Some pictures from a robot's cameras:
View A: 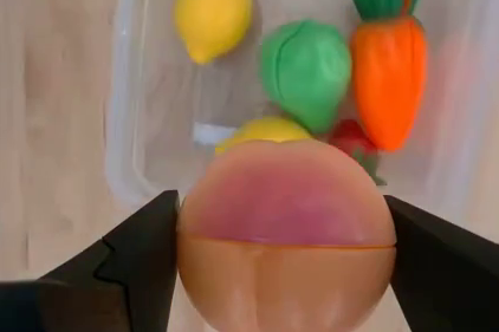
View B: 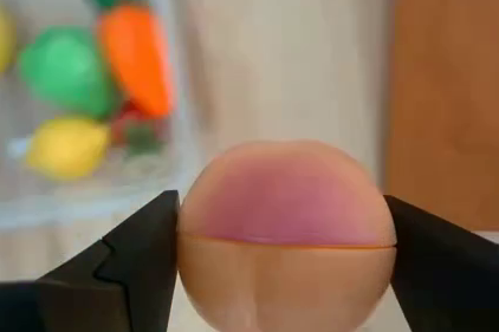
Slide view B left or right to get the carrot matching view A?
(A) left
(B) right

B

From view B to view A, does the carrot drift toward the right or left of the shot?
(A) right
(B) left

A

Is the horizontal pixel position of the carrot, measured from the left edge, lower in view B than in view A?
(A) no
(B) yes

B

